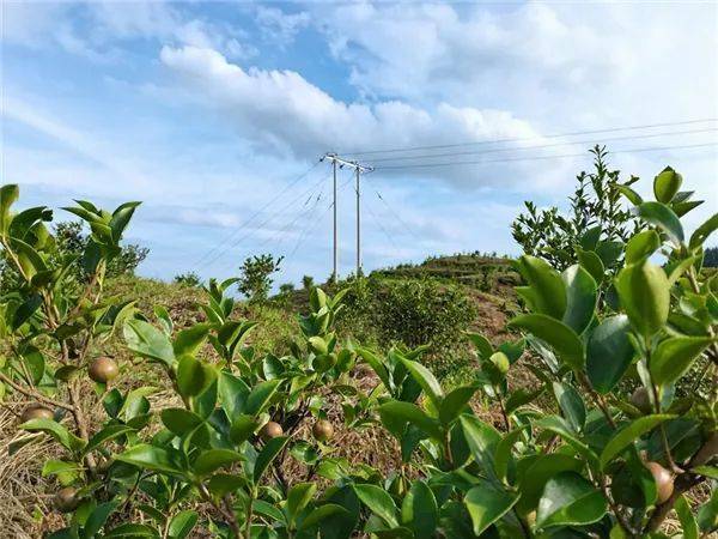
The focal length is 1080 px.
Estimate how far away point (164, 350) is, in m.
0.970
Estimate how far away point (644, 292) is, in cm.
79.0
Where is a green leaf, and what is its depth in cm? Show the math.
Position in the image: (644, 296)
Edge pixels: (637, 264), (652, 334)
Span in the image = √((652 − 637)² + (334 − 264)²) = 72 px
True span ≈ 5.3 cm
Distance = focal length × true span ÷ span in the image = 1080 × 5.3 ÷ 72 = 79.5 cm
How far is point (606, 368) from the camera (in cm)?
85.4
